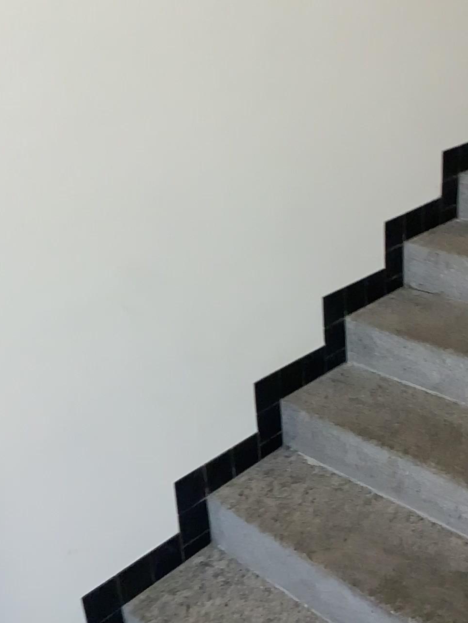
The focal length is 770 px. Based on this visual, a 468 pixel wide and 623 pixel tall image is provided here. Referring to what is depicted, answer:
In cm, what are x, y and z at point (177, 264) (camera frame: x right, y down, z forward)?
(-13, -11, 181)

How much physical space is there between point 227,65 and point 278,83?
6.9 inches

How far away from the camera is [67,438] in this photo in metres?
1.71

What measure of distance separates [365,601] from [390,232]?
1.13m

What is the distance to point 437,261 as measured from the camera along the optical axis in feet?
7.64

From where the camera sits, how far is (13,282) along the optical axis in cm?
152

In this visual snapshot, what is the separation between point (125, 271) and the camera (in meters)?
1.71

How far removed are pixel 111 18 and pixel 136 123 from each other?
216 mm

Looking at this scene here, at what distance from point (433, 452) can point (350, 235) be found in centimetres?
69

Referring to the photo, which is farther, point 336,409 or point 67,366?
point 336,409

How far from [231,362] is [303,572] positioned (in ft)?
1.79

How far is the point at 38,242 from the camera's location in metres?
1.54

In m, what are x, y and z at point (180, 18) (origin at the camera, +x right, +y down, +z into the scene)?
(-0.12, -0.63, 1.64)

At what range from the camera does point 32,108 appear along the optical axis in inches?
57.2

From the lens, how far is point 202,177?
5.89 ft

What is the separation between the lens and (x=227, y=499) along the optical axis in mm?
2057

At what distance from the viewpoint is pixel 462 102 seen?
8.16 feet

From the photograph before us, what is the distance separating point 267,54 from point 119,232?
581mm

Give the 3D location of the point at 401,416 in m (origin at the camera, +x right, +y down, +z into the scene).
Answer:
(0.45, 0.28, 2.05)
